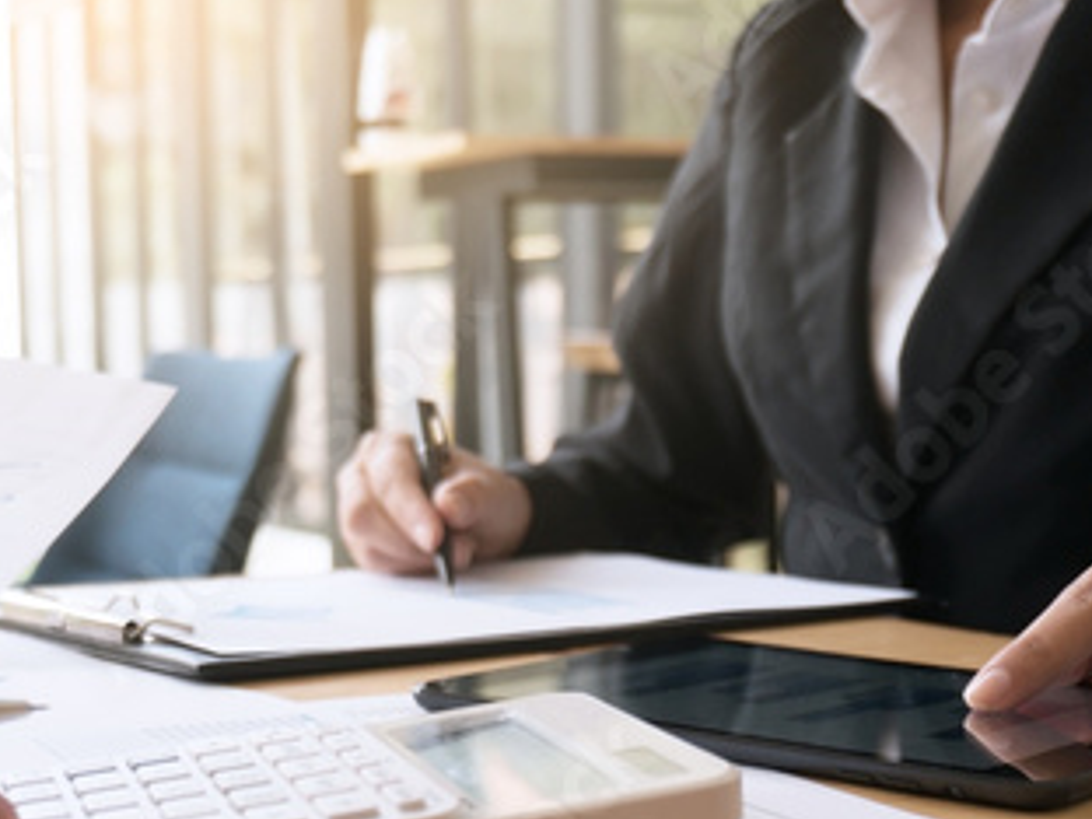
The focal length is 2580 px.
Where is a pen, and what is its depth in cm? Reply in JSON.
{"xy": [435, 474], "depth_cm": 93.2}
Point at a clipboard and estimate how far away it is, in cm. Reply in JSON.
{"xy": [418, 610], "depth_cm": 85.3}
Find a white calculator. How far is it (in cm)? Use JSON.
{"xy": [351, 813], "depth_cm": 58.0}
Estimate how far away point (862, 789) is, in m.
0.644
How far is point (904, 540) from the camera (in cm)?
98.2
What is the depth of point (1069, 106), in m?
0.919
